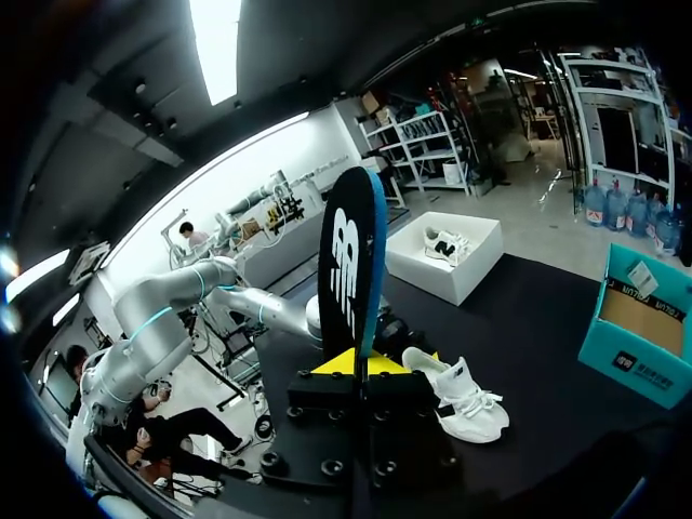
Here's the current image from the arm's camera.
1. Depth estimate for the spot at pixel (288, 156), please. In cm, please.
Approximately 411.8 centimeters.
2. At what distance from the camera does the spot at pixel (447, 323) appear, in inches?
24.5 inches or so.
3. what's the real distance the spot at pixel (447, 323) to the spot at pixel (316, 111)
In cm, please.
Straight line: 508.9 centimeters.
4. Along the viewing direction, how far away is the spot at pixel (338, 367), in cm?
Roughly 9.3 centimeters.
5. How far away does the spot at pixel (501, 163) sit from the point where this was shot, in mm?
3655 millimeters from the camera.
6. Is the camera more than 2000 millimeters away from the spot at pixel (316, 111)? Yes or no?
yes
